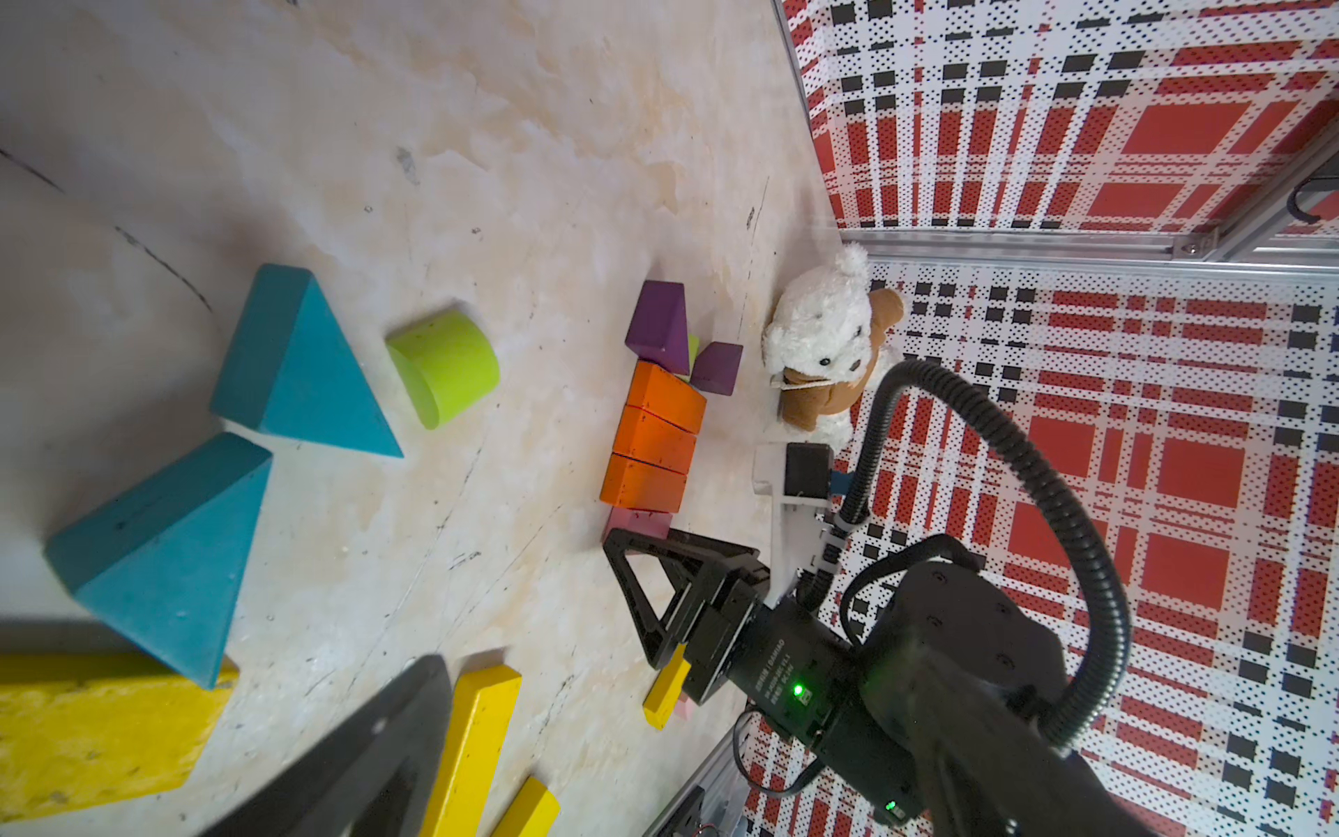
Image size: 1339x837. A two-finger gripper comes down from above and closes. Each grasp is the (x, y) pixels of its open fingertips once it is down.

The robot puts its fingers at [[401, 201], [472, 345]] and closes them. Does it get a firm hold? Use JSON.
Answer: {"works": false, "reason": "finger_hits_object"}

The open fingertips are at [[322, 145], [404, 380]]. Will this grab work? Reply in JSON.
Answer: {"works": false, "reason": "finger_hits_object"}

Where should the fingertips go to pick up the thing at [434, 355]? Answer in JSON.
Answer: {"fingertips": [[381, 407], [494, 338]]}

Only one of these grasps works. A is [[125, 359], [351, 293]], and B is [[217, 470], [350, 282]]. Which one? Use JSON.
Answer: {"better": "A", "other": "blocked"}

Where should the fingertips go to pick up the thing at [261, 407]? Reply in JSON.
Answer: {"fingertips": [[240, 227], [336, 485]]}

